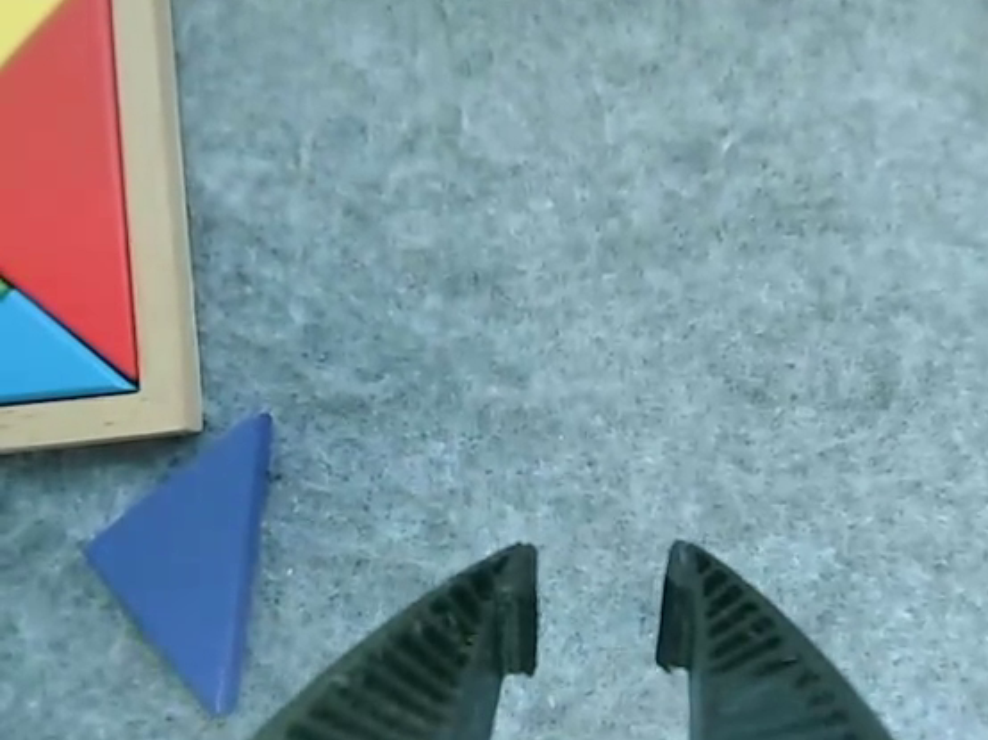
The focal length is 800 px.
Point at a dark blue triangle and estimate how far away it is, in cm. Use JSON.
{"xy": [175, 559], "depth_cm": 17.0}
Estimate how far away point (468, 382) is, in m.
0.186
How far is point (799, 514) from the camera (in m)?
0.187
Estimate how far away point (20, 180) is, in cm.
17.7
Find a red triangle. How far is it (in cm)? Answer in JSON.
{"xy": [65, 255], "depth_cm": 17.6}
